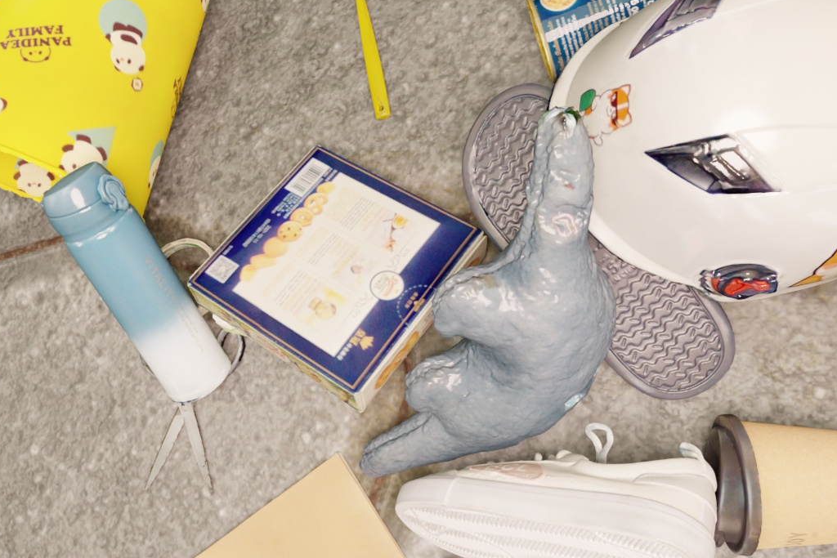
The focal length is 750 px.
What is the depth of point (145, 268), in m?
0.595
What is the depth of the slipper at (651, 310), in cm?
58.8
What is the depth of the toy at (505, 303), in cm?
53.3
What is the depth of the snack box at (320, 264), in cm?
63.3
